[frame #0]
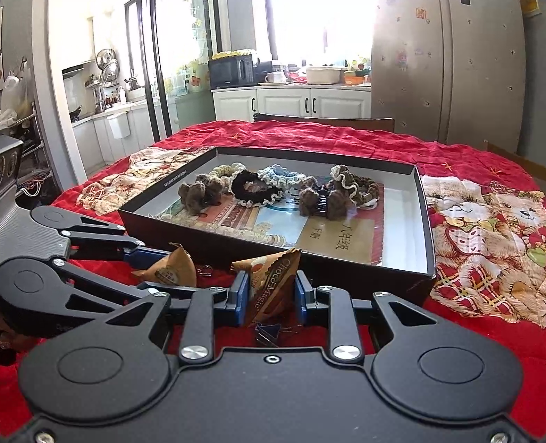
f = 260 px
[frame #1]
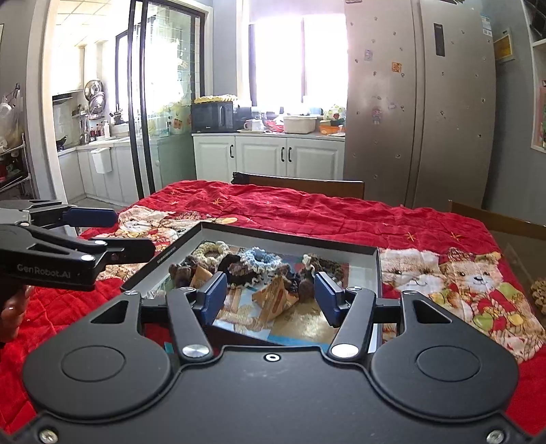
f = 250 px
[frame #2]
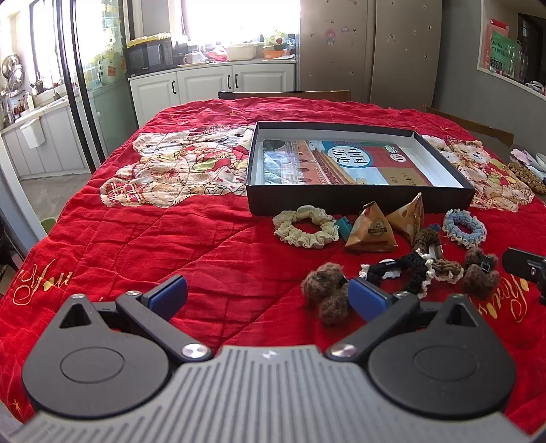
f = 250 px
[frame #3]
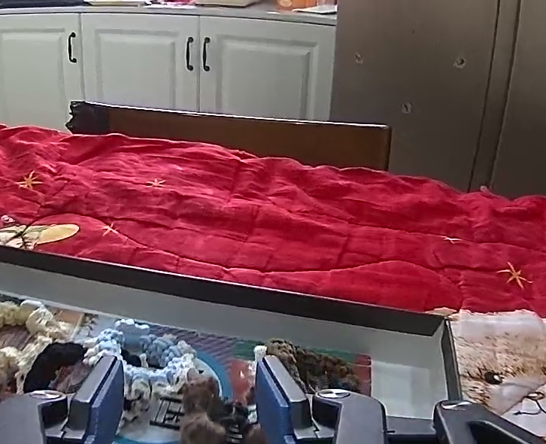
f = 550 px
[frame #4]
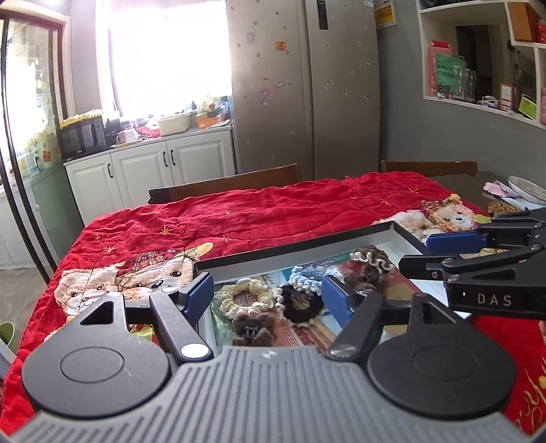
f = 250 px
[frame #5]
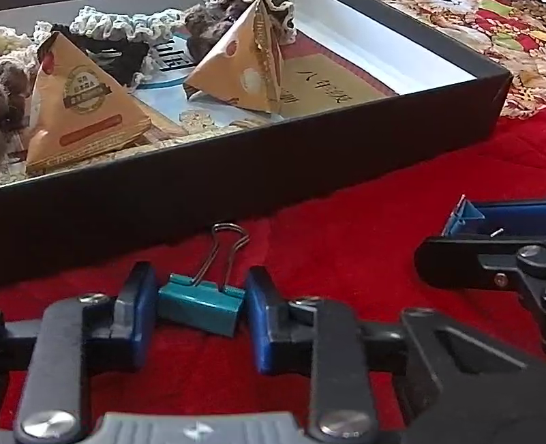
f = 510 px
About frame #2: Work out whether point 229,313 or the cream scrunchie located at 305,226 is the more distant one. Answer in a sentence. As for point 229,313 and the cream scrunchie located at 305,226, the farther away is the cream scrunchie located at 305,226.
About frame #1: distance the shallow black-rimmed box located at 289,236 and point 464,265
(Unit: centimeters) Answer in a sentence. As the crow flies, the shallow black-rimmed box located at 289,236 to point 464,265 is 33.0 cm.
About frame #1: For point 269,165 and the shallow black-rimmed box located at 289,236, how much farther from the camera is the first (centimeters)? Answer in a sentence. The difference in camera distance, point 269,165 minus the shallow black-rimmed box located at 289,236, is 156.0 cm.
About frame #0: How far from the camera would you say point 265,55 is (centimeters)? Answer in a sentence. The depth of point 265,55 is 189.3 cm.
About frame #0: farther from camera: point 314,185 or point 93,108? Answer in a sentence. Of point 314,185 and point 93,108, the camera is farther from point 93,108.
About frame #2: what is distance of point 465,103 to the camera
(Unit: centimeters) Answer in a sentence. The estimated depth of point 465,103 from the camera is 104.2 cm.
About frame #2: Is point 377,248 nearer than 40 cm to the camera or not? Yes
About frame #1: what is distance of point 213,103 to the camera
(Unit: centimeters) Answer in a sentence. The camera sees point 213,103 at a depth of 197.7 cm.
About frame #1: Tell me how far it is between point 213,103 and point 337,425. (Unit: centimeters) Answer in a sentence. The distance separating point 213,103 and point 337,425 is roughly 223.3 cm.
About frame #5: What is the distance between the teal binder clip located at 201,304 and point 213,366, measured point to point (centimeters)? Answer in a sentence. From the teal binder clip located at 201,304 to point 213,366 it is 2.0 cm.
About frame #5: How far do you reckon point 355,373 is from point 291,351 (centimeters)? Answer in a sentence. Going straight from point 355,373 to point 291,351 covers 2.5 cm.
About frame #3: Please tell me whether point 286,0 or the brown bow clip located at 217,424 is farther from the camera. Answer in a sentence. Of point 286,0 and the brown bow clip located at 217,424, the one farther from the camera is point 286,0.
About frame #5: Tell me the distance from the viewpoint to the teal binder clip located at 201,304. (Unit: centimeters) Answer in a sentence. Relative to the camera, the teal binder clip located at 201,304 sits at a depth of 14.8 cm.
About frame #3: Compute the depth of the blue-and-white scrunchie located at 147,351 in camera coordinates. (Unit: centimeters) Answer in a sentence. The z-distance from the camera to the blue-and-white scrunchie located at 147,351 is 29.9 cm.
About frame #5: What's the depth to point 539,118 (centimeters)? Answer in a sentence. The photo places point 539,118 at a depth of 30.3 cm.
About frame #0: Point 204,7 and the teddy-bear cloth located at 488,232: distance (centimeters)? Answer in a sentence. From point 204,7 to the teddy-bear cloth located at 488,232 it is 266.5 cm.
